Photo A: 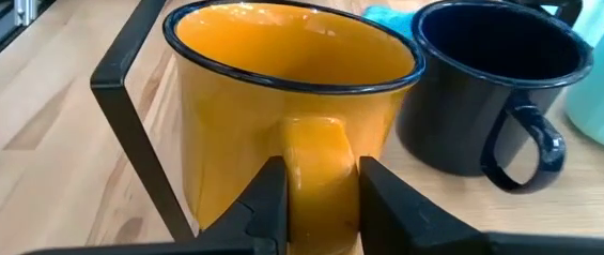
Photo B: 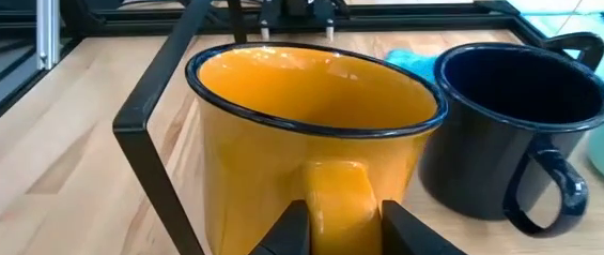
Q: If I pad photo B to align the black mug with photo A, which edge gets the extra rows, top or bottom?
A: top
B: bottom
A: B
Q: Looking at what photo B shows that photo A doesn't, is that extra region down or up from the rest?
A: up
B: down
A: A
